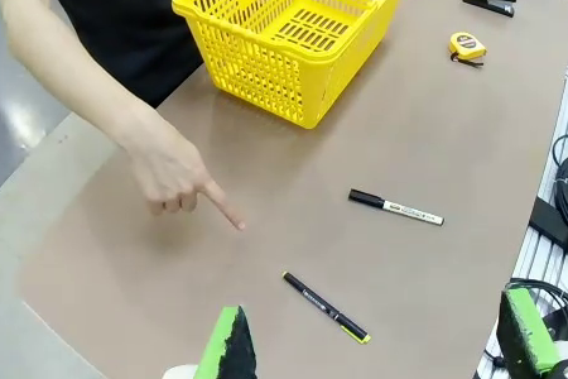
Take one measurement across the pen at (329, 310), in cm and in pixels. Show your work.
Real span ~ 13.3 cm
Opposite edges: (284, 273), (367, 341)
Span in pixels = sqrt((367 - 284)**2 + (341 - 273)**2) = 107 px
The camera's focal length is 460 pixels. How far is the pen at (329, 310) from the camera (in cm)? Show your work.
Depth = focal length * real span / span in pixels = 460 * 13.3 / 107 = 57.2 cm
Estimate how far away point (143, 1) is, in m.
0.715
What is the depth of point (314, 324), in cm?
53.5
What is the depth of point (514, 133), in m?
0.740
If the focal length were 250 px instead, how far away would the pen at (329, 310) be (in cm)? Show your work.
Depth = focal length * real span / span in pixels = 250 * 13.3 / 107 = 31.1 cm
